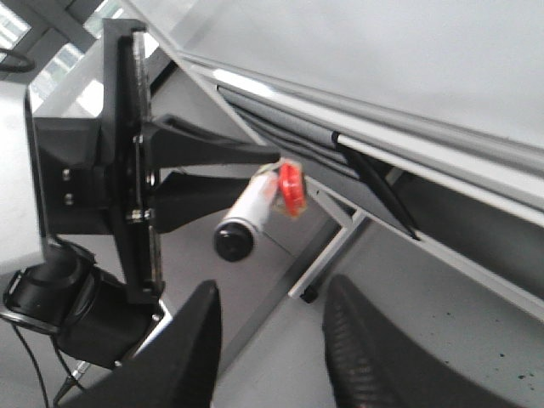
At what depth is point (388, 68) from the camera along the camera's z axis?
28.7 centimetres

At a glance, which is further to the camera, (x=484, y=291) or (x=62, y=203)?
(x=484, y=291)

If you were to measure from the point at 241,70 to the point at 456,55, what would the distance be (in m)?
0.39

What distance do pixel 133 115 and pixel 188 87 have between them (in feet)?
2.29

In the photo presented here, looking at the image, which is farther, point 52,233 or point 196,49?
point 196,49

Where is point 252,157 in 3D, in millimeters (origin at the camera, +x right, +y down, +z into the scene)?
(-12, -20, 226)

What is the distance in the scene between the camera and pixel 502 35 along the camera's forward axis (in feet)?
0.63

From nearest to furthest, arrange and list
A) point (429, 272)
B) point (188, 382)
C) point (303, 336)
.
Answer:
point (188, 382), point (429, 272), point (303, 336)

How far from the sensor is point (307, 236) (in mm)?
1240

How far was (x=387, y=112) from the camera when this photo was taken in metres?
0.34

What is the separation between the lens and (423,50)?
24.3cm

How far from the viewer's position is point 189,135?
0.715 ft

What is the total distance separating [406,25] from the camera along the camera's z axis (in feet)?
0.77

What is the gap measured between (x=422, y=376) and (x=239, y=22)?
1.371 ft

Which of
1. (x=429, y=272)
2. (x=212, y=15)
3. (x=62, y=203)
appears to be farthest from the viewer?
(x=429, y=272)

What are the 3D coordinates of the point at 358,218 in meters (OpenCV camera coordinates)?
(0.253, 0.074, 1.268)

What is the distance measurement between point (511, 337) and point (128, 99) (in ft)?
3.23

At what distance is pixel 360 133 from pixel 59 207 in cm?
30.8

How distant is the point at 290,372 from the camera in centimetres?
121.1

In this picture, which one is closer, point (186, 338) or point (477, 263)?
point (186, 338)

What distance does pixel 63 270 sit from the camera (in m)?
0.44

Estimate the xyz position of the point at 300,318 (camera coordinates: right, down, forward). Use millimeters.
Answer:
(78, 383, 1291)

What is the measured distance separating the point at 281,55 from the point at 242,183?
0.744 ft
